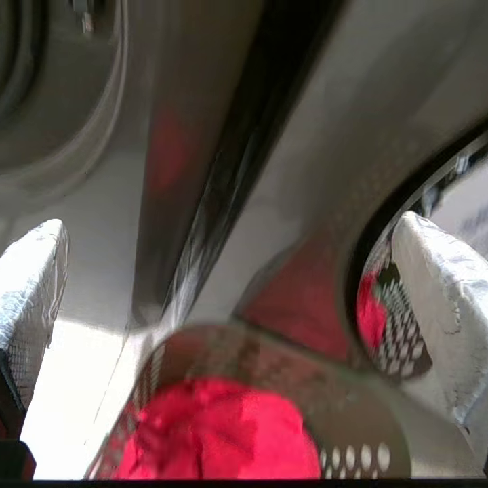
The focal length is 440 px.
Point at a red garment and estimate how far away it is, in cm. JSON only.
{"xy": [219, 429], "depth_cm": 52.8}
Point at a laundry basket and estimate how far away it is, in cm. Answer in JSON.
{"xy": [229, 351], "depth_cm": 49.6}
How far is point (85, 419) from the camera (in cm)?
64.6
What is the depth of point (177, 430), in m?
0.544
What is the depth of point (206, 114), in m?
0.285
